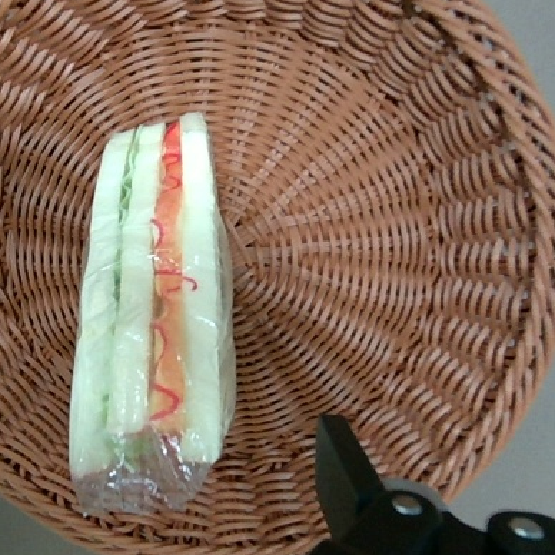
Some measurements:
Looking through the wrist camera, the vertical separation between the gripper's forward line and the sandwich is 2.5 centimeters up.
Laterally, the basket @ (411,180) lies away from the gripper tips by 11.2 centimeters to the right.
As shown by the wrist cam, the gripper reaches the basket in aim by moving up.
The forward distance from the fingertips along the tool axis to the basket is 10.6 centimeters.
